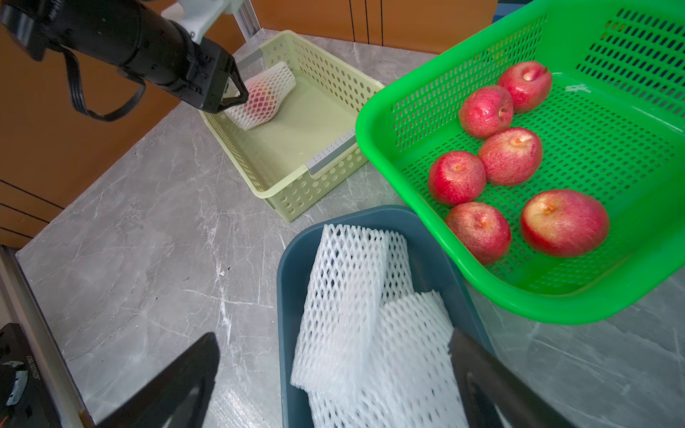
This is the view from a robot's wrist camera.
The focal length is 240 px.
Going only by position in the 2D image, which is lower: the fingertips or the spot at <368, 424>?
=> the spot at <368, 424>
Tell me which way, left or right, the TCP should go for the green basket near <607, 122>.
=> right
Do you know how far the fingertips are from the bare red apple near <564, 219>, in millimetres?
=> approx. 240 millimetres
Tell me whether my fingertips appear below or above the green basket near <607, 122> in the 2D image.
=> below
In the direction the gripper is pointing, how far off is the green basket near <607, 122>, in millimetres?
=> approx. 264 millimetres
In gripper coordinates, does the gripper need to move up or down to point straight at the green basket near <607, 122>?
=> up
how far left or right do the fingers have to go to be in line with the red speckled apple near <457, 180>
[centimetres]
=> 13.2 centimetres to the right
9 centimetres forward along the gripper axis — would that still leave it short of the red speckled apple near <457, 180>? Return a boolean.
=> true
